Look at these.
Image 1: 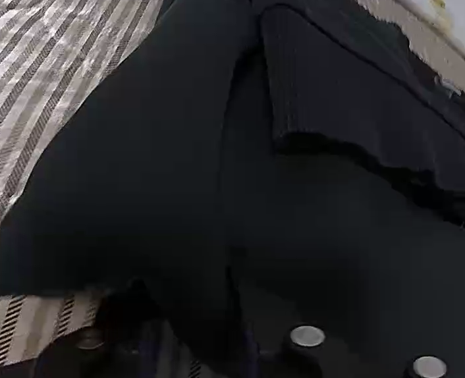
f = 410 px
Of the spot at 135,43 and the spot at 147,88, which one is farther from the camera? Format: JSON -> {"answer": "spot at 135,43"}
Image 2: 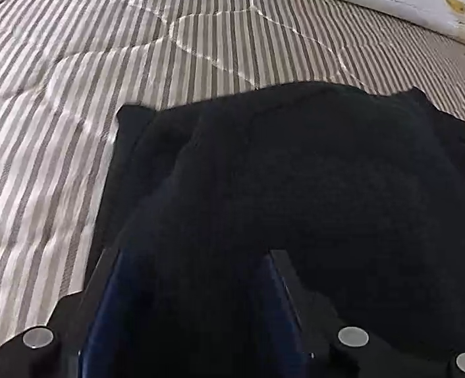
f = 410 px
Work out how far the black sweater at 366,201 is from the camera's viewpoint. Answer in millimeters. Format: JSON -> {"answer_mm": 203}
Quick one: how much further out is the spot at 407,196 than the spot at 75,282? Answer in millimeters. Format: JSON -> {"answer_mm": 54}
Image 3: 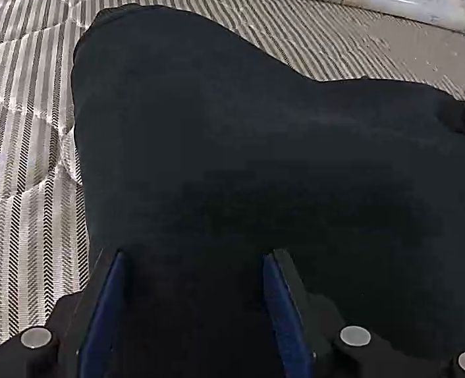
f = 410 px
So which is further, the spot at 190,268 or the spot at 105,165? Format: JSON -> {"answer": "spot at 105,165"}
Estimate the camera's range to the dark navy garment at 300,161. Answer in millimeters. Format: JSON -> {"answer_mm": 157}
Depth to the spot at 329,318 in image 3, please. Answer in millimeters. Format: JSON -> {"answer_mm": 90}
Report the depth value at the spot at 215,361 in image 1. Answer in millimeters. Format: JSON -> {"answer_mm": 112}
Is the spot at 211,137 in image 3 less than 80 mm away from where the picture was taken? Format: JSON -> {"answer": false}
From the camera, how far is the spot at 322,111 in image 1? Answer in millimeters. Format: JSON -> {"answer_mm": 158}
